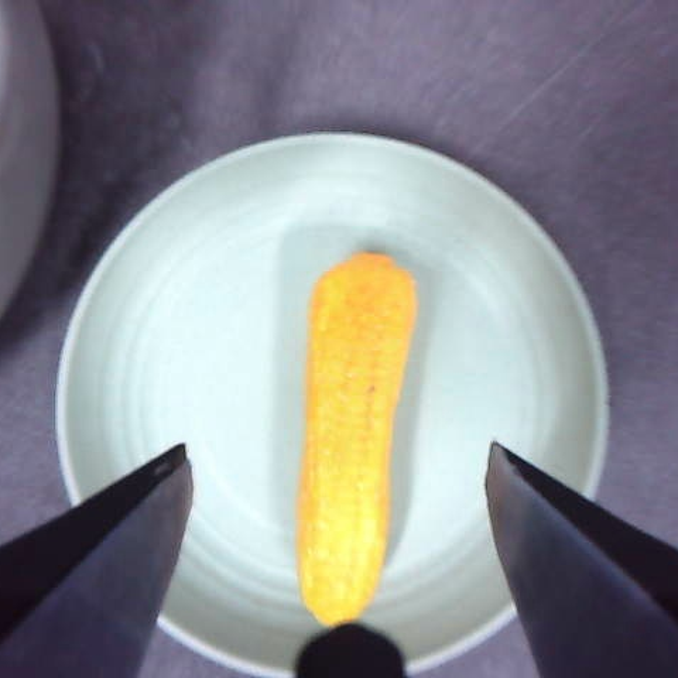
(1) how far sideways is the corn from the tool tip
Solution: right: 0.6cm
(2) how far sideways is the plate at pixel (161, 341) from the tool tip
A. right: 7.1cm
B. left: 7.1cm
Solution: B. left: 7.1cm
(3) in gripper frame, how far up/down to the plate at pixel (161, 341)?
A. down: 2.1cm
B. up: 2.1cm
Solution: A. down: 2.1cm
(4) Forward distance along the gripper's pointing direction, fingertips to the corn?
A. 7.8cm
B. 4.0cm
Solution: A. 7.8cm
